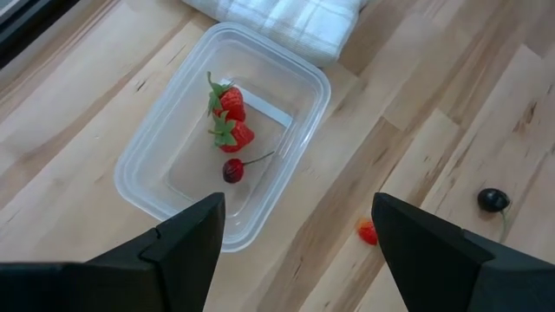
Query: Suppose the dark cherry at pixel <494, 200> is rotated so it points at the red strawberry at pixel <367, 230>. Does it then point right or left in the camera's view? Return JSON.
Result: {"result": "left"}
Query: Claim one: the dark cherry at pixel <494, 200> sits left of the red strawberry at pixel <367, 230>. Claim two: the dark cherry at pixel <494, 200> sits right of the red strawberry at pixel <367, 230>. Which claim is true, the second claim or the first claim? Return JSON.
Result: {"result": "the second claim"}
